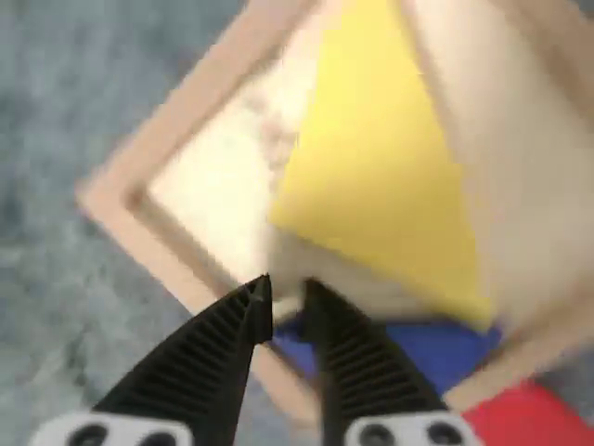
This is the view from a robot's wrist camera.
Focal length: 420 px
distance from camera to the surface at (261, 272)? Report lengths in centimetres. Number only.
Answer: 13
Need the closer of the surface at (499, 330) and the surface at (315, 50) to the camera.
Answer: surface at (315, 50)
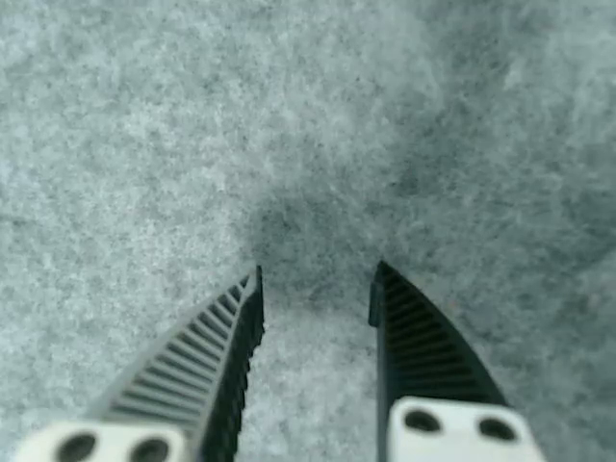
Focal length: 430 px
distance from camera to the surface at (527, 254)? Report lengths in centimetres. Number only.
Answer: 12
